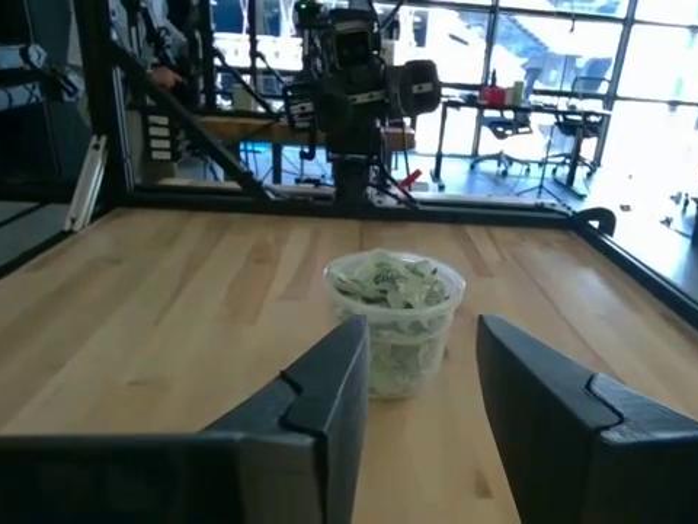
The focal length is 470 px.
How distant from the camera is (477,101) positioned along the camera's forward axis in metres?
4.076

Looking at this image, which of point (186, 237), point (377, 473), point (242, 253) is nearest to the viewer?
point (377, 473)

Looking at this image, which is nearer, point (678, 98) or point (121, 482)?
point (121, 482)

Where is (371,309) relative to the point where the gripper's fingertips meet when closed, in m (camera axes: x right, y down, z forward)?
(-0.005, 0.012, 0.196)

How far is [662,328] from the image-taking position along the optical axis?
1.515 ft

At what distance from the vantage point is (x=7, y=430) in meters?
0.319

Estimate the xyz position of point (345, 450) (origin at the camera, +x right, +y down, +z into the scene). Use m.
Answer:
(0.000, 0.031, 0.079)

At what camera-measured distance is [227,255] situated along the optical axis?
23.54 inches

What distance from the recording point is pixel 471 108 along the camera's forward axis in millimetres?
4111

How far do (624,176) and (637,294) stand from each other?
453.1 cm

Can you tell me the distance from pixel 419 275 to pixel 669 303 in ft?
1.131

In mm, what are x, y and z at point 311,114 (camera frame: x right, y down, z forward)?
(-42, -171, 554)

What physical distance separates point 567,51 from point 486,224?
166.96 inches

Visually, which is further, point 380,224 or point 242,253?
point 380,224

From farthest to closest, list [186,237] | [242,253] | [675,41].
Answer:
[675,41] > [186,237] > [242,253]

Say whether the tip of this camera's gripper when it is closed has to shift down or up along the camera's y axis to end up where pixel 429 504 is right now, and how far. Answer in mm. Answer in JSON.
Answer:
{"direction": "down", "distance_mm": 122}

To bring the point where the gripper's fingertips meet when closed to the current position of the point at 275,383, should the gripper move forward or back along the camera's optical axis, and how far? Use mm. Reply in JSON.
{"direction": "back", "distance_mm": 33}

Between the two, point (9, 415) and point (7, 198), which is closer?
point (9, 415)

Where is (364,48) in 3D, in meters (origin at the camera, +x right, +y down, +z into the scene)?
(0.019, -0.246, 0.546)

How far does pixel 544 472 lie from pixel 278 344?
0.363 meters

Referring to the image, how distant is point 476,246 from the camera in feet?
2.168

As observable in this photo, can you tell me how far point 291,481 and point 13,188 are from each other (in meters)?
0.888

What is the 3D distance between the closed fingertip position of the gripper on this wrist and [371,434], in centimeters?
23.6

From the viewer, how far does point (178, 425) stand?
0.326 meters

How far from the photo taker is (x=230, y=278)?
1.761 ft

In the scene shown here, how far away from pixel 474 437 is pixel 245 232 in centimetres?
45.6

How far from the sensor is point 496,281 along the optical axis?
554 mm
